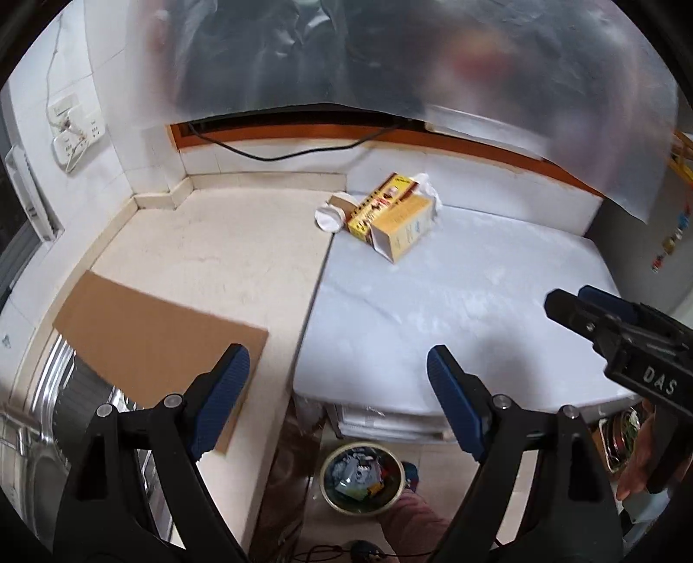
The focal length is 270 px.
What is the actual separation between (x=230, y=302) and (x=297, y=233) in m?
0.186

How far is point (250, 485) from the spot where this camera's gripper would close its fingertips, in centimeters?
24.0

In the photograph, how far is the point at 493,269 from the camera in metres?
0.428

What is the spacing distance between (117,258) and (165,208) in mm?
194

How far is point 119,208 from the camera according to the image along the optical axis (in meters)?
0.557

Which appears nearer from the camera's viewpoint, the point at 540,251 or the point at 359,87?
the point at 359,87

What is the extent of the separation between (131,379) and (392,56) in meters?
0.637

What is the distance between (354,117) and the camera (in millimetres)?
444

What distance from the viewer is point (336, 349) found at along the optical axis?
0.339 metres

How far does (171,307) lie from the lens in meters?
0.382

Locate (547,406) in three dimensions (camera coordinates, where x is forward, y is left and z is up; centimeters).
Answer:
(25.6, -29.1, -18.1)

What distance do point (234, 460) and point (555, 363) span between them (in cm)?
46.8

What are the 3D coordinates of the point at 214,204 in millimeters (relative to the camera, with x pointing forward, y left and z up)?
(596, 315, 182)

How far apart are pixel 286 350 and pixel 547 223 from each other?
24.60 inches

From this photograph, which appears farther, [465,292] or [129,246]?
[129,246]

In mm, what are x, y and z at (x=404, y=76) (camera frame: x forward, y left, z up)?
(322, -100, 316)

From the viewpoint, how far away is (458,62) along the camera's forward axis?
0.281m

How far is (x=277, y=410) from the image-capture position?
28.5 centimetres

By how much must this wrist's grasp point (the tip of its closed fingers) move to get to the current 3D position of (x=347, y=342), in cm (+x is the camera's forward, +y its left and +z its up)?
(21.5, -0.9, -5.2)

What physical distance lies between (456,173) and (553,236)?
1.030 feet

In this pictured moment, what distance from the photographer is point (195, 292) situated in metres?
0.409

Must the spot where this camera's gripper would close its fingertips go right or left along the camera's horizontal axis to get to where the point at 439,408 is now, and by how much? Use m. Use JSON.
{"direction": "right", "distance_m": 0.120}

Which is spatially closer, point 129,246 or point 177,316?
point 177,316

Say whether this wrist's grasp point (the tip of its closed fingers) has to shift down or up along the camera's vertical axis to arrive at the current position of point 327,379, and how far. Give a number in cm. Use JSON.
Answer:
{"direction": "down", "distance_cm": 9.2}

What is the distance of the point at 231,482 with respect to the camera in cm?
21.7
